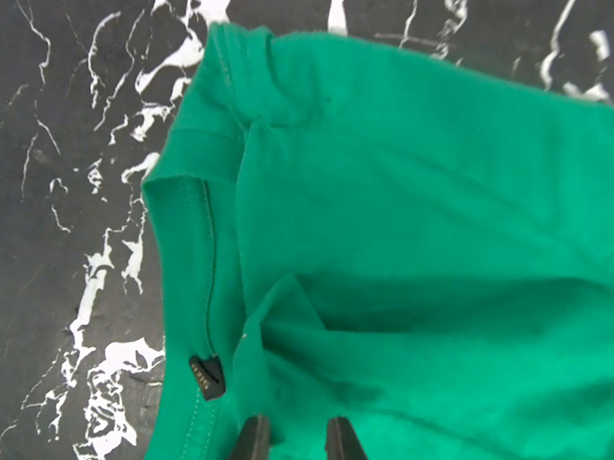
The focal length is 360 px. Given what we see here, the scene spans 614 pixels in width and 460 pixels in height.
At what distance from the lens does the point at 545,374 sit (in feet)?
0.434

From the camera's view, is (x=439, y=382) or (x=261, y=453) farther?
(x=439, y=382)

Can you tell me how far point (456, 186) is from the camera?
0.138m

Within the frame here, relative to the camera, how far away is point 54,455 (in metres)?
0.152

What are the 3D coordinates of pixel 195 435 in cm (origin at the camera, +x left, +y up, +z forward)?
(4.6, -8.0, 14.5)

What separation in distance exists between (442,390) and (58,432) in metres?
0.162

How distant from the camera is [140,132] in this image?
15.2 cm

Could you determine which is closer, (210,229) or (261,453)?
(261,453)

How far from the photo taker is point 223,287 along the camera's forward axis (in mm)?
144

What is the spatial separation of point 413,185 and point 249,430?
0.099 m

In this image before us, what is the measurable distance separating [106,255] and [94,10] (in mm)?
99

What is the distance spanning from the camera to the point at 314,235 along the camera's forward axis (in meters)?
0.141

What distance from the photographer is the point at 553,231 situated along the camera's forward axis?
0.444 feet

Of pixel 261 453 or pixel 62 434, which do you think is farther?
pixel 62 434

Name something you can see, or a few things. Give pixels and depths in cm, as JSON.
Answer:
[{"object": "collar", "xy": [188, 277], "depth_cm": 14.6}]

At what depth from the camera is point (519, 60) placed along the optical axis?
0.485ft

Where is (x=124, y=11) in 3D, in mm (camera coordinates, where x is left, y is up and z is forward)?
(79, 88, 153)

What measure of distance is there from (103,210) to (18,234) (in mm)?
39
